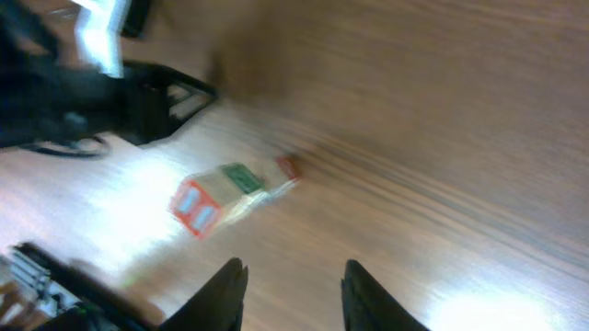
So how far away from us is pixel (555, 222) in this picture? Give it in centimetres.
Roughly 24.5cm

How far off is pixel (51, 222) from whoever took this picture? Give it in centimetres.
Roughly 48.9cm

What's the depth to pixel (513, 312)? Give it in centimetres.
Roughly 26.5cm

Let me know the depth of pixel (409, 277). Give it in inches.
Roughly 11.6in

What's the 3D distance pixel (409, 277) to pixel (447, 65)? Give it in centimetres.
Roughly 20.2cm

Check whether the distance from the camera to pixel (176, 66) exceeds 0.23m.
Yes

